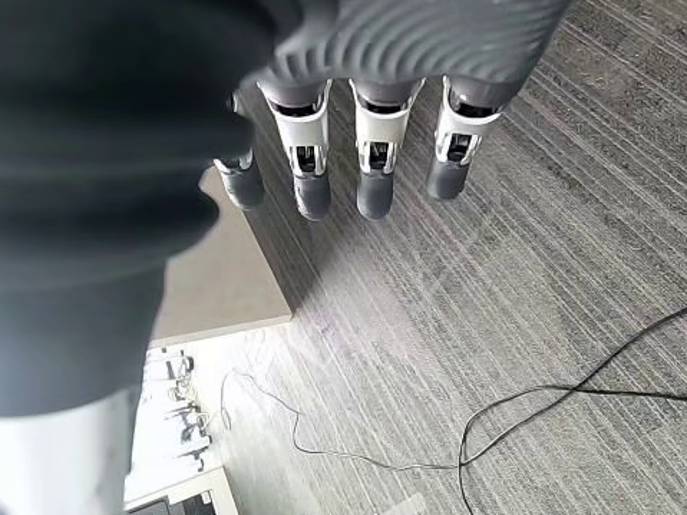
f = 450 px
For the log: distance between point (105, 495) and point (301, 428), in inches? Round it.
About 68 in
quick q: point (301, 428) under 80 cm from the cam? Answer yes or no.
No
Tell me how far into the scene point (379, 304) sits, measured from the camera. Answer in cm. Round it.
About 119 cm
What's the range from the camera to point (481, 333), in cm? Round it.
About 91 cm
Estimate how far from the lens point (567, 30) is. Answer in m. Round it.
About 0.72 m
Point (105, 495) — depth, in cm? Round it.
About 6 cm
